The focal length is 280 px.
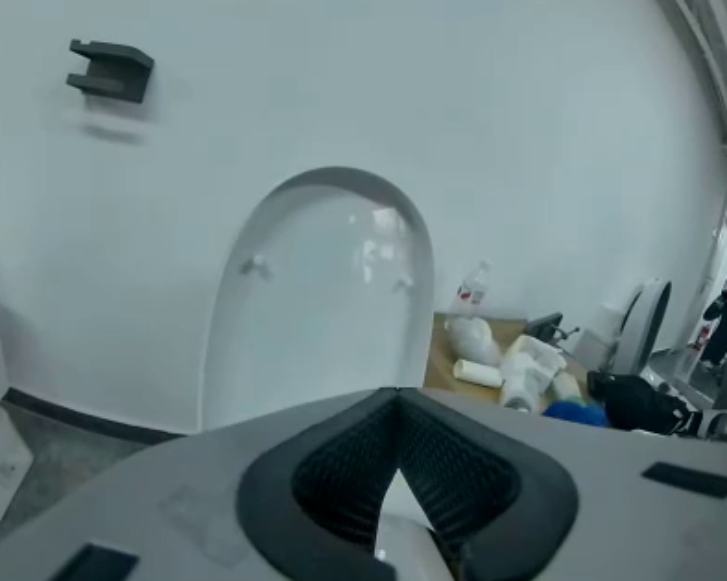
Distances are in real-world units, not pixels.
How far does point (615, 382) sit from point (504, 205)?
557 millimetres

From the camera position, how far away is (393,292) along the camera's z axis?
1.623 ft

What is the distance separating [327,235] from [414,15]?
578mm

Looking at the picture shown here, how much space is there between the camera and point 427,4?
449mm

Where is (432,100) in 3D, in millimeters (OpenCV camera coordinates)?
(161, -454, 559)

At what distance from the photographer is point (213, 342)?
371 mm

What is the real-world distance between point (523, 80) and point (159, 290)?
111.2 cm

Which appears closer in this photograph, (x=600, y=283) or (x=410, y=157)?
(x=410, y=157)

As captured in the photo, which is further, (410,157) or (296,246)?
(410,157)

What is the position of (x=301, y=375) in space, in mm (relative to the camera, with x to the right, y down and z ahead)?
(-106, 147, 475)

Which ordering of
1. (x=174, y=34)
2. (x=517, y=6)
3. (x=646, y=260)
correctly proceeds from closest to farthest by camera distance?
(x=174, y=34) → (x=517, y=6) → (x=646, y=260)

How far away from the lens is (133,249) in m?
0.547

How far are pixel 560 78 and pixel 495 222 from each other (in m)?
0.535

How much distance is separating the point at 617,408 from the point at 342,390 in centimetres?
60.6

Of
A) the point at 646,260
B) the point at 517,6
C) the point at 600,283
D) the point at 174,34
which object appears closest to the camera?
the point at 174,34

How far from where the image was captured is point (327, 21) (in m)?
0.434

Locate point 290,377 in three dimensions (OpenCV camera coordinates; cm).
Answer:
(-12.4, 14.8, 46.8)

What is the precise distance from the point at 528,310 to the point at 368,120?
83.0 cm

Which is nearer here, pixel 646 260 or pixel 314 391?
pixel 314 391

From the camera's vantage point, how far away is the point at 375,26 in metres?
0.459

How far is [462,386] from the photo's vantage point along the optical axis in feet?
1.709

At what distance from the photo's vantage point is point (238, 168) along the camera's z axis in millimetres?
538

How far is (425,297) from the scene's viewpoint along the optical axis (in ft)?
1.641
